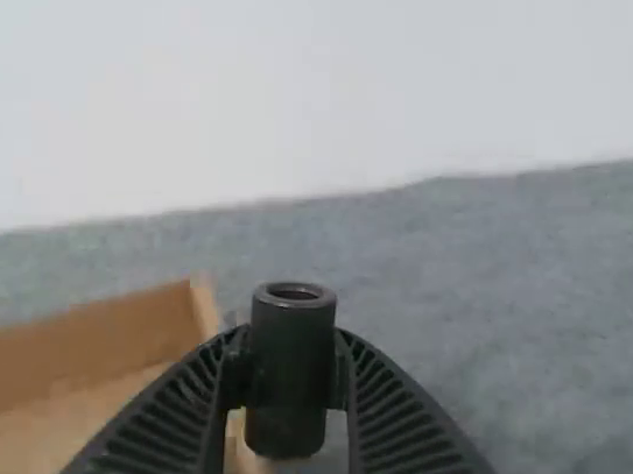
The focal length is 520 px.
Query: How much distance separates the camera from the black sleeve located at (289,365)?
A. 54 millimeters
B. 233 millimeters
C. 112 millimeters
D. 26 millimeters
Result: C
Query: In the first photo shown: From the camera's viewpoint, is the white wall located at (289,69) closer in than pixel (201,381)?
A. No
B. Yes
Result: A
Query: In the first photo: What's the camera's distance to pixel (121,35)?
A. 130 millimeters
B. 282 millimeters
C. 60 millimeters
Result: B
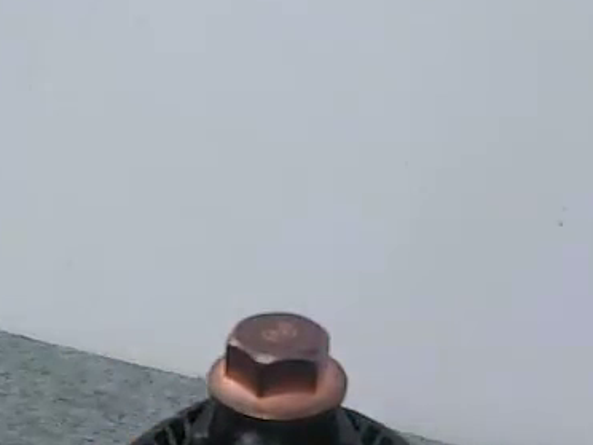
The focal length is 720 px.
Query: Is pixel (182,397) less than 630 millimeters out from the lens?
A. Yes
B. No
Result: A
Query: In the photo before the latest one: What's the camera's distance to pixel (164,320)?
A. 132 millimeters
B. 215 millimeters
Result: B
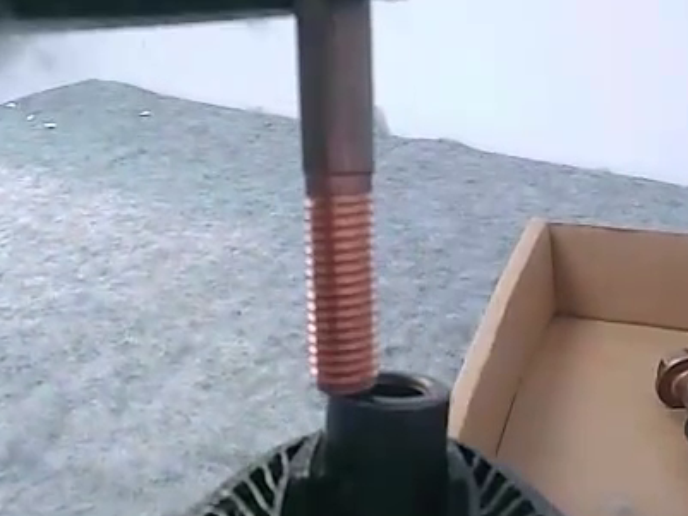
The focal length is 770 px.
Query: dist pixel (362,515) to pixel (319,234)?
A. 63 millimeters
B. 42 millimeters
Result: B
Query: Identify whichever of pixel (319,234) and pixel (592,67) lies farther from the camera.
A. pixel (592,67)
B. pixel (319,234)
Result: A
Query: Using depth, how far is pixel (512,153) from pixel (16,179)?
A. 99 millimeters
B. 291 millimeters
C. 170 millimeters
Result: B
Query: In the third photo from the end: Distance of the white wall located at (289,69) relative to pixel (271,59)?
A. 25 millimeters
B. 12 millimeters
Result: B
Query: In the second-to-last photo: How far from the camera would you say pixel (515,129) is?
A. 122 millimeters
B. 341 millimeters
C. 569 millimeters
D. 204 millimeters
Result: B
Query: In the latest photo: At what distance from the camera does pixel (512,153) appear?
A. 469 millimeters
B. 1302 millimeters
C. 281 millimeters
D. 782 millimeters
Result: A
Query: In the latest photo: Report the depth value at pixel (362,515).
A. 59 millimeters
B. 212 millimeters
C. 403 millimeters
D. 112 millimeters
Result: D
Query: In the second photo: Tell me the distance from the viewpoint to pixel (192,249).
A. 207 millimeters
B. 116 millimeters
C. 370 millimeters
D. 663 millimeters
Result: C
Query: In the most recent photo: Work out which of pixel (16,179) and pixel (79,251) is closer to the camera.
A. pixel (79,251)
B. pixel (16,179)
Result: A
